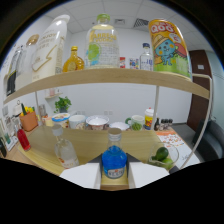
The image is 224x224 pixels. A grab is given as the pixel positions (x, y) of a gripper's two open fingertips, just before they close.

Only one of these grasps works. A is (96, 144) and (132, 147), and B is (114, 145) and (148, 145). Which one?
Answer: A

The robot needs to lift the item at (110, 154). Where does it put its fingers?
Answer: [[100, 148], [127, 148]]

